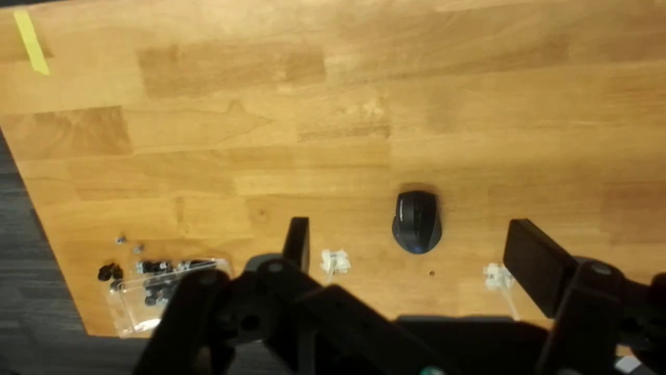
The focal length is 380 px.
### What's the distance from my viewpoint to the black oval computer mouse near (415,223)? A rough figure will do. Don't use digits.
five hundred thirty-seven millimetres

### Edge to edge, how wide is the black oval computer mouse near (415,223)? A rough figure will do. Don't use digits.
sixty-nine millimetres

